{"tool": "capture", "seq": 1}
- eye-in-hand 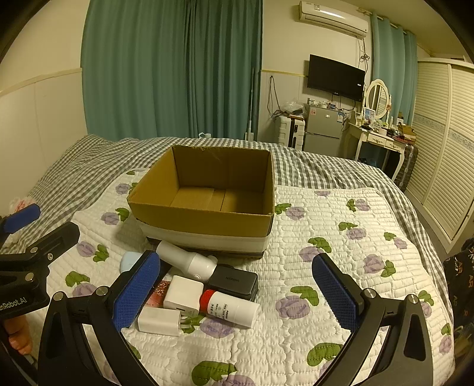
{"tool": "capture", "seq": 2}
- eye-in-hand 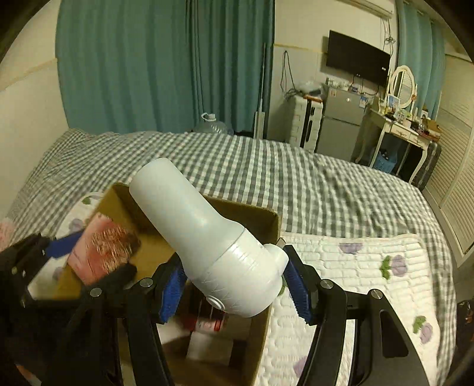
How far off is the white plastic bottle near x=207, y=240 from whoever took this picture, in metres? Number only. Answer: 0.083
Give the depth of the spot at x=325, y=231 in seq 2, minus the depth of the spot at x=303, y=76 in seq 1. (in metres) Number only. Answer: -1.417
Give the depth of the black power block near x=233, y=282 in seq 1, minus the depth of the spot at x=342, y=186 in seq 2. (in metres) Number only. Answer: -0.103
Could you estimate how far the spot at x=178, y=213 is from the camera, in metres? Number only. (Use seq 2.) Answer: 0.086
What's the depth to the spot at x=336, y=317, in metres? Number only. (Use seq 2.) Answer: 0.050
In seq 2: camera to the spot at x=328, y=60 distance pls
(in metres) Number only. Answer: 1.270
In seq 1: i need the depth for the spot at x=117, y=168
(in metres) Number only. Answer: 0.463
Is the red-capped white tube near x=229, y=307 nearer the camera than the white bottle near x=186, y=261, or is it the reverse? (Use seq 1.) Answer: red-capped white tube
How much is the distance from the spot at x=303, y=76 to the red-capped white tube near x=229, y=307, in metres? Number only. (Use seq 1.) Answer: 2.331
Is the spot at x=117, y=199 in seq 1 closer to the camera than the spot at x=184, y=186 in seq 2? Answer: No
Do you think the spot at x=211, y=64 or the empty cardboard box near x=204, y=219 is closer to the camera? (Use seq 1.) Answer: empty cardboard box near x=204, y=219
